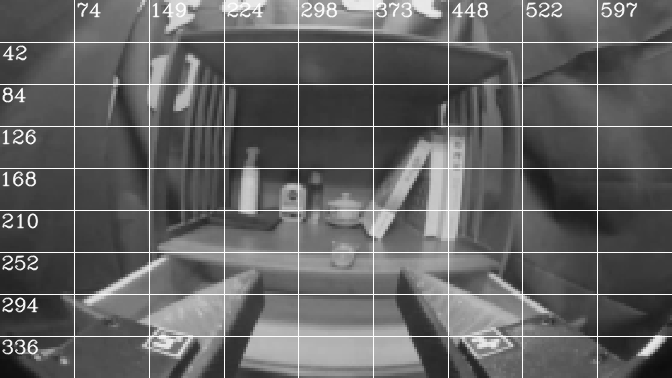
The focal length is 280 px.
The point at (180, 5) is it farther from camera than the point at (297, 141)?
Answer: yes
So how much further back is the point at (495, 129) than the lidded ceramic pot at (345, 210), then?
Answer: roughly 373 millimetres
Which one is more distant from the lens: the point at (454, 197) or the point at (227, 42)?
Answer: the point at (454, 197)
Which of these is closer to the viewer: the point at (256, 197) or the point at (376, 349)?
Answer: the point at (376, 349)
